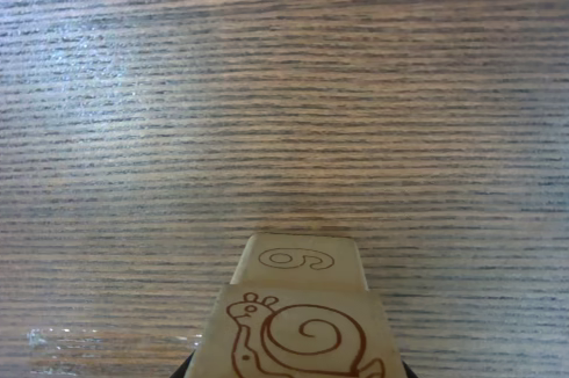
What's the left-right, up-down, front-back correction to get the jaws on the pale wooden cube at 292,261?
a: left 0.1 cm, down 2.2 cm, forward 0.5 cm
b: left 0.1 cm, up 2.2 cm, forward 0.5 cm
Answer: b
